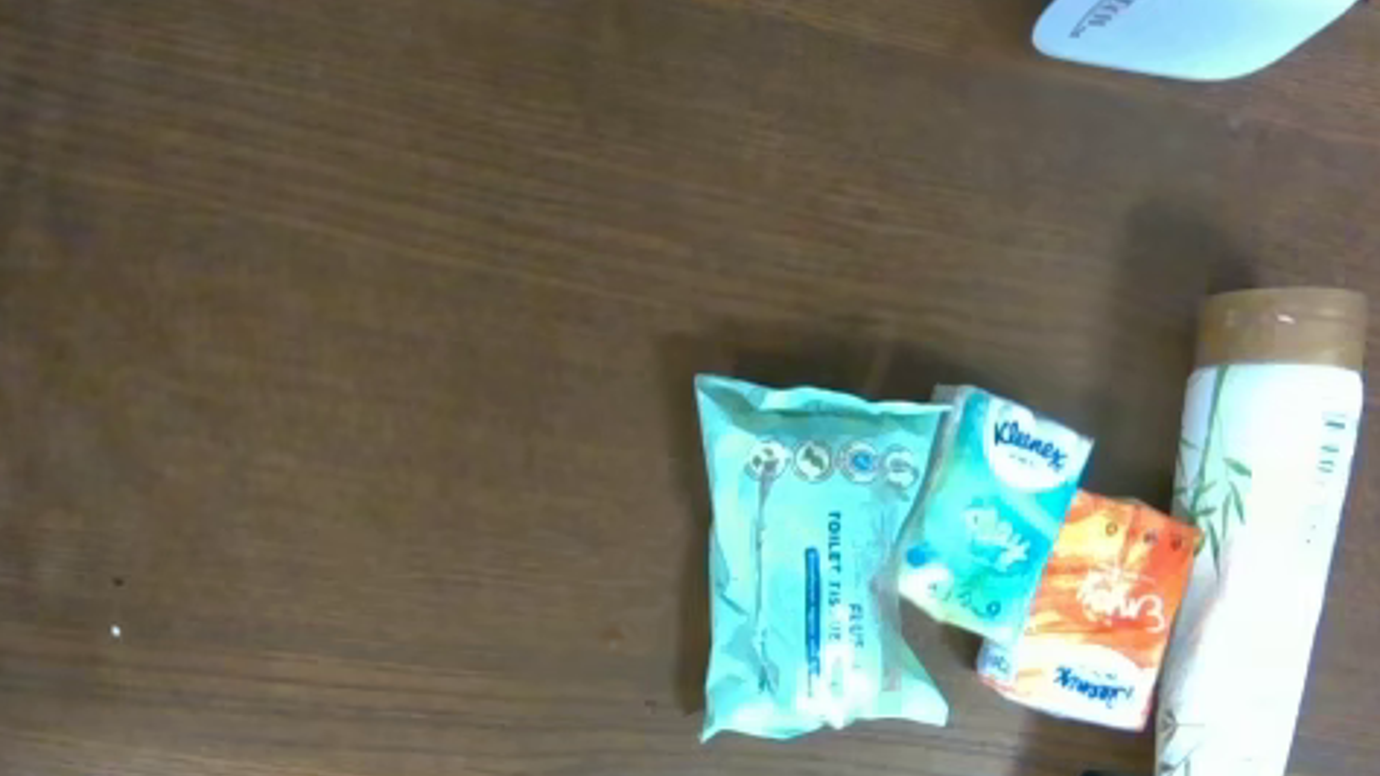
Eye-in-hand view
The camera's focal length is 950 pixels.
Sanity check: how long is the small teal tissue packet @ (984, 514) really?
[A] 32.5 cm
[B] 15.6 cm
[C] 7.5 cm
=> C
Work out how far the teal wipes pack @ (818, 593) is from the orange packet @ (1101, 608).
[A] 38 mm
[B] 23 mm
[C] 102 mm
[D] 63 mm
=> C
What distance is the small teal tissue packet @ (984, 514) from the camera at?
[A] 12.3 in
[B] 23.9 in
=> A
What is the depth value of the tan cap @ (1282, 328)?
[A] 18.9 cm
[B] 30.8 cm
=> B
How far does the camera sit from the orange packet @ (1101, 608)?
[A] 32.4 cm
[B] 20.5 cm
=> A
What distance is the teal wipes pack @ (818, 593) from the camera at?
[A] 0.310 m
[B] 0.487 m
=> A
